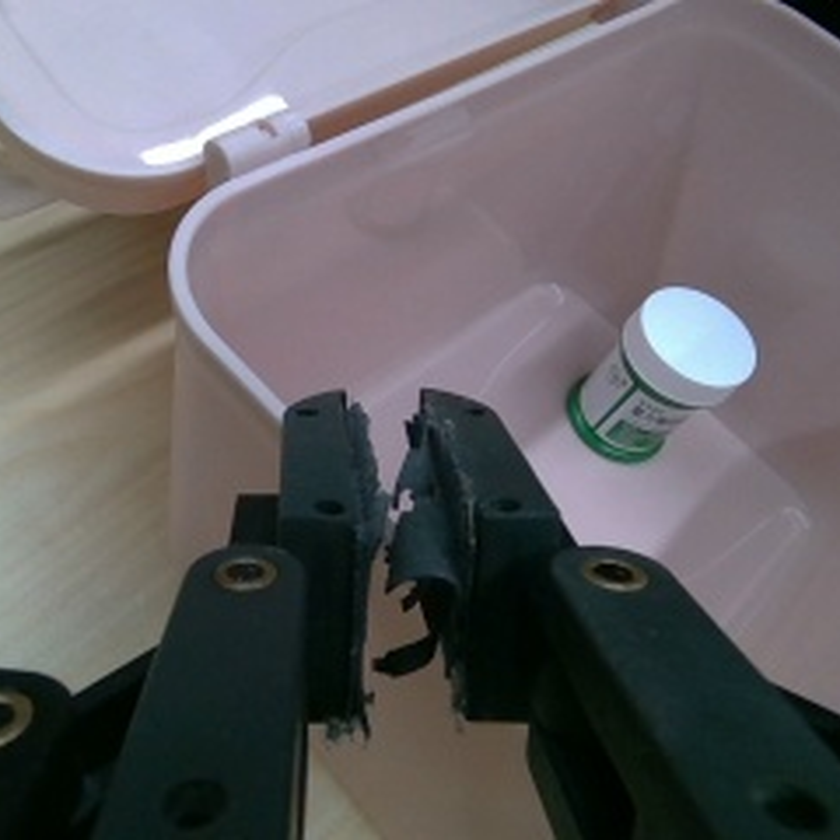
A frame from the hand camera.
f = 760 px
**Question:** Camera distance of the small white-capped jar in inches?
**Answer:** 9.3 inches

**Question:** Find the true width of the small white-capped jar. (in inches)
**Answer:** 1.3 inches

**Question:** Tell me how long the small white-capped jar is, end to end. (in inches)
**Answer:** 2.6 inches

